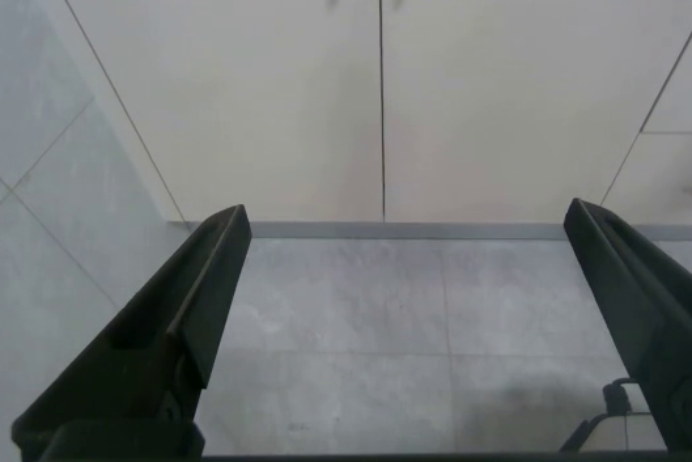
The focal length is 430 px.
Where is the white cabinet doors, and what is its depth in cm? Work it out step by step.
Location: (288, 101)
Edge pixels: (119, 107), (380, 107)
Span in the image = 380 - 119 = 261 px
Real span ~ 43.0 cm
Distance = focal length * real span / span in the image = 430 * 43.0 / 261 = 70.8 cm
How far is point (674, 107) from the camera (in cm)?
67.7
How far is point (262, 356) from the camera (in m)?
0.840
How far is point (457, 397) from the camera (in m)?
0.785
